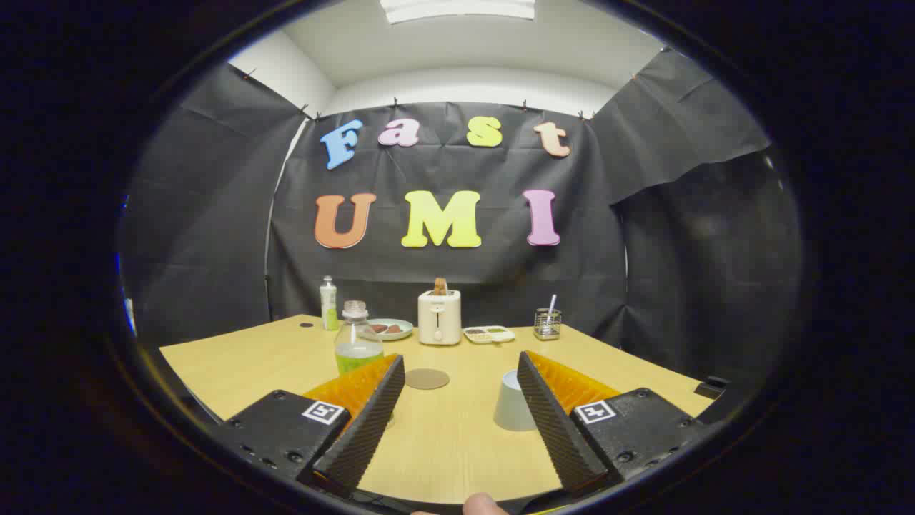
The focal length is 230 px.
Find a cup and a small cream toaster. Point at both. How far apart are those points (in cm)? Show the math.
Cup: pixel (512, 417), depth ≈ 22.1 cm
Small cream toaster: pixel (439, 306), depth ≈ 64.5 cm
Offset across the image ≈ 15.3 cm
Depth offset = 64.5 − 22.1 = 42.4 cm
Distance = √(offset across the image² + depth offset²) = √(15.3² + 42.4²) = 45.1 cm
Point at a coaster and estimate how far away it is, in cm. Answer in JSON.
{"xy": [424, 378], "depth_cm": 39.7}
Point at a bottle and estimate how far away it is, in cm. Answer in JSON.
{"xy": [357, 344], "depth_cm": 21.3}
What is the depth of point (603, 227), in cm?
93.2
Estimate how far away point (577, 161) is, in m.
0.97
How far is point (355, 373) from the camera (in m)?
0.11
